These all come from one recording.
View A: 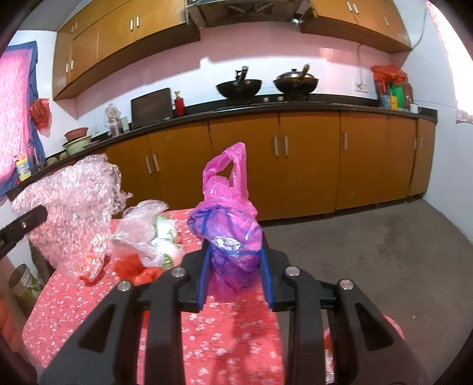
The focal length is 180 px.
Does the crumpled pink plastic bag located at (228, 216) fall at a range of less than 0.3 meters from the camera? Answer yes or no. Yes
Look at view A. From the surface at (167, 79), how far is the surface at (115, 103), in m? Approx. 0.62 meters
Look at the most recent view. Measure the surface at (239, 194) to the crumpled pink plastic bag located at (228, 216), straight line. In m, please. Approx. 0.03 meters
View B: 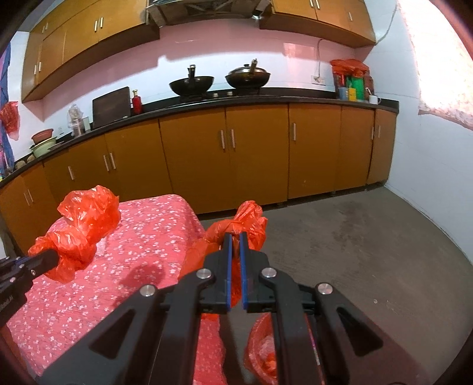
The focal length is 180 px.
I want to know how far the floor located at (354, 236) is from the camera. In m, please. Approx. 0.92 meters
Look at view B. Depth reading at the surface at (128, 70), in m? Approx. 1.12 meters
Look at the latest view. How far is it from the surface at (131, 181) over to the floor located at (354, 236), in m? Approx. 1.44 meters
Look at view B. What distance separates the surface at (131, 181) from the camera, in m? Approx. 1.03 meters
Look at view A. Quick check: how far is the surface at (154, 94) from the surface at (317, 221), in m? Approx. 1.67 meters
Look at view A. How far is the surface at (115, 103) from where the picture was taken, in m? Approx. 1.36 meters
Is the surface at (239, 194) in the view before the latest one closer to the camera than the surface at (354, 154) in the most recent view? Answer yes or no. Yes
